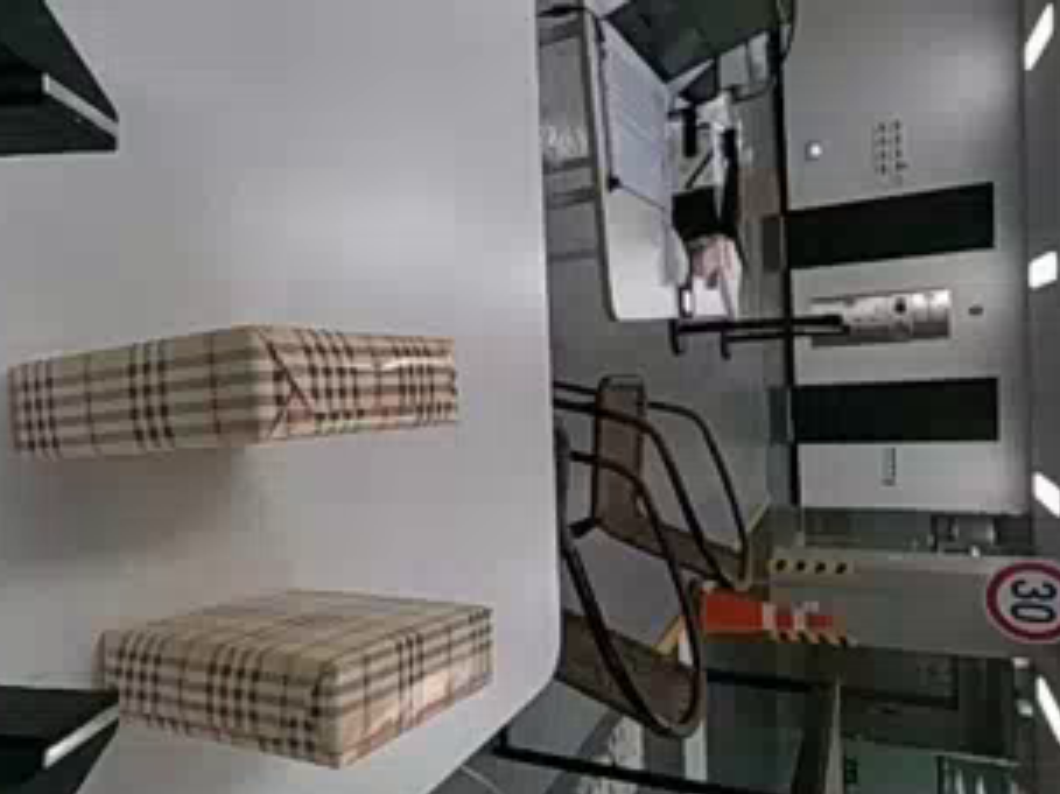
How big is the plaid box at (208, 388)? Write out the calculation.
True size ≈ 14.3 cm
Edge pixels: (10, 403), (453, 370)
Size in the image = √((453 - 10)² + (403 - 370)²) = 444 px
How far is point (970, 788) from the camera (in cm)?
702.6
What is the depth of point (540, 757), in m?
2.172
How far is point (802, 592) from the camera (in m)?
7.402
